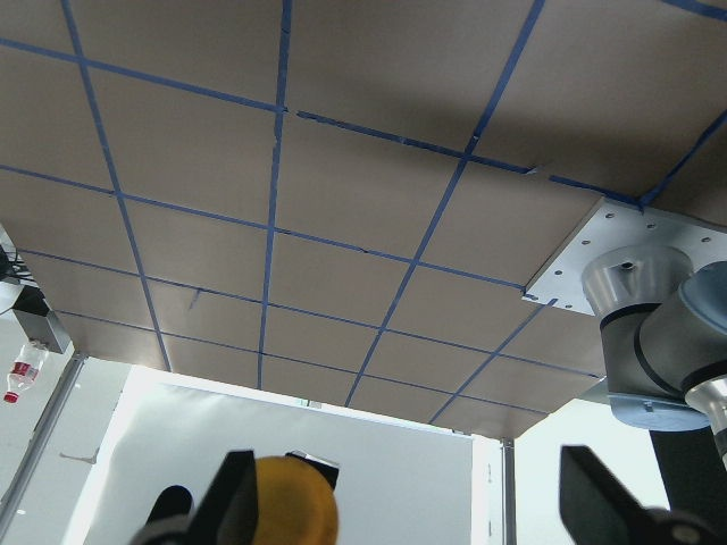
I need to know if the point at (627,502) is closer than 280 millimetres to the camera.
Yes.
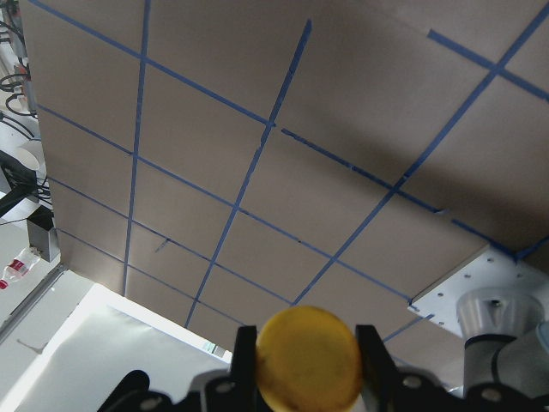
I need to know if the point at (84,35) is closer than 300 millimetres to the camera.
No.
